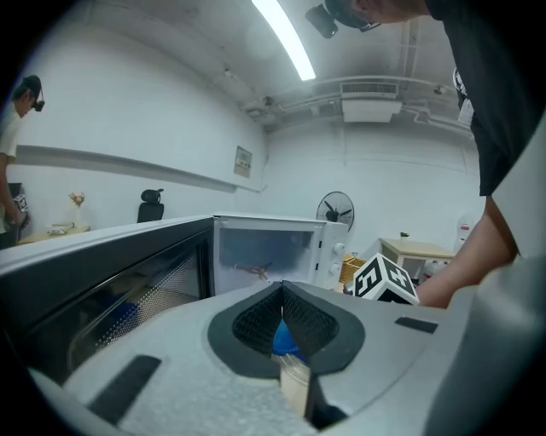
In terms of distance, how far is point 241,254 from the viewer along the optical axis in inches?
21.31

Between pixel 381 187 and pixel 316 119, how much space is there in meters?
1.884

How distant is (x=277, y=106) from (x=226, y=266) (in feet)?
9.323

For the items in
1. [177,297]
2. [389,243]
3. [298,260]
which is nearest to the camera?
[177,297]

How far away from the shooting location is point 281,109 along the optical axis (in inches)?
83.05

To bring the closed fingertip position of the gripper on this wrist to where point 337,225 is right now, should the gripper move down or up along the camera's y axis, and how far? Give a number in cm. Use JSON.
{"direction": "up", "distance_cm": 3.0}

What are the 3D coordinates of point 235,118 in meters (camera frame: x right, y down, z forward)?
(-0.820, -1.908, 2.043)

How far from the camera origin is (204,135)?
5.343ft

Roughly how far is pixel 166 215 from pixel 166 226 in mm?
1957

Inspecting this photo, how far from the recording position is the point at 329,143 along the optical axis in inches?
89.08

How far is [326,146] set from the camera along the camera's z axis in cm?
230.1

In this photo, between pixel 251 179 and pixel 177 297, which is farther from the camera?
pixel 251 179

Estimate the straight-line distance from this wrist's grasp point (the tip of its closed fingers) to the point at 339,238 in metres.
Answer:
0.353

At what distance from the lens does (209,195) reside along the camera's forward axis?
6.597ft

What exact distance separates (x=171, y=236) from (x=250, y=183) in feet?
8.965

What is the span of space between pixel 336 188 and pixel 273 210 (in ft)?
4.534

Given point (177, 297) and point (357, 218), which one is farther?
point (357, 218)

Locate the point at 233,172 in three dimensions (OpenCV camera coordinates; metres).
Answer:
(-0.834, -0.859, 2.268)

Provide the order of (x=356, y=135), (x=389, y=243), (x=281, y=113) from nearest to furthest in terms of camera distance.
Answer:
1. (x=389, y=243)
2. (x=356, y=135)
3. (x=281, y=113)

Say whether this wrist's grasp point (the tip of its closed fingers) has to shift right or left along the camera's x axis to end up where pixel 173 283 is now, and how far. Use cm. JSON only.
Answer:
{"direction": "left", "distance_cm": 14.7}

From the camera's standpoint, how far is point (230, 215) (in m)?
0.305

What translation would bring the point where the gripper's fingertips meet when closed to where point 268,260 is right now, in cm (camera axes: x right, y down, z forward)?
(-5.1, 13.6, 45.2)

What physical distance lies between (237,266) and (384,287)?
1.590ft

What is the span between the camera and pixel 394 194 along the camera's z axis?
174.9 cm

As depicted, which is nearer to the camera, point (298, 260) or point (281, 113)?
point (298, 260)

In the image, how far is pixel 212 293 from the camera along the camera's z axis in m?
0.269

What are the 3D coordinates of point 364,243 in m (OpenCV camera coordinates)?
(1.521, 0.441, 1.998)
